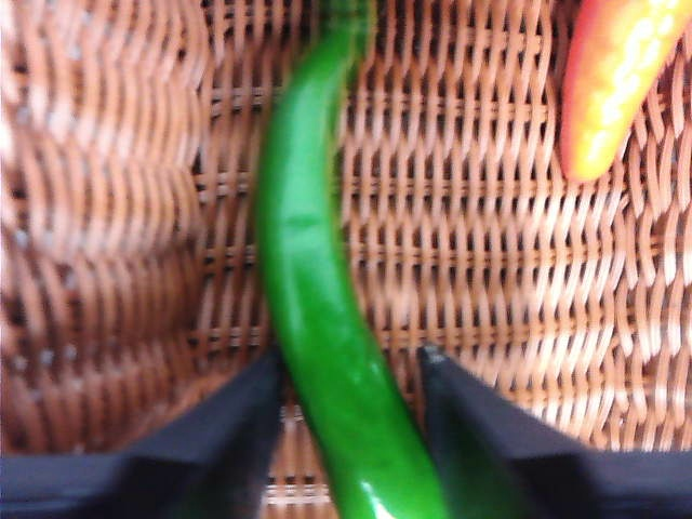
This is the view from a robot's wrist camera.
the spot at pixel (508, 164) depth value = 15.0cm
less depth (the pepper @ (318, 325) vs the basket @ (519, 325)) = The pepper
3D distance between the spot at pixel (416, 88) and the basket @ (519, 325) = 7.9cm
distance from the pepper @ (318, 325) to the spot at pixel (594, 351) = 9.4cm
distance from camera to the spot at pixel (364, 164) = 14.5cm
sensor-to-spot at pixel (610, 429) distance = 15.4cm
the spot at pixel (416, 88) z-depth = 14.7cm
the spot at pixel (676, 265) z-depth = 14.9cm
